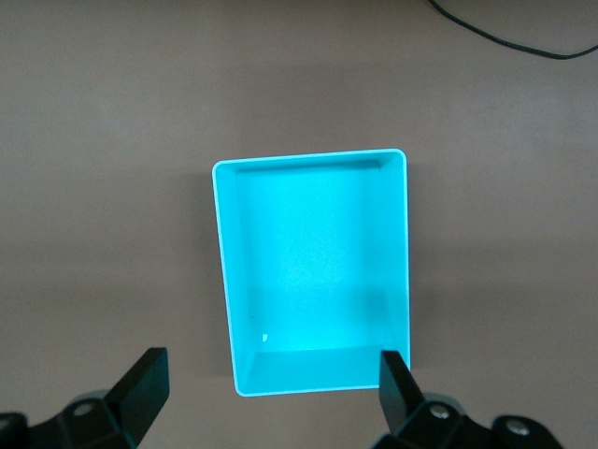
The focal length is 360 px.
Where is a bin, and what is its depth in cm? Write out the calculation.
Pixel: (405, 244)
Endpoints: (223, 279), (408, 267)
Size in pixels = sqrt((408 - 223)^2 + (279 - 267)^2) = 185 px
True size ≈ 24.3 cm
Distance = focal length * true size / size in pixels = 360 * 24.3 / 185 = 47.3 cm
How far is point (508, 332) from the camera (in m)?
0.587
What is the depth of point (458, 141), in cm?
54.3
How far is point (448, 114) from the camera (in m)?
0.537
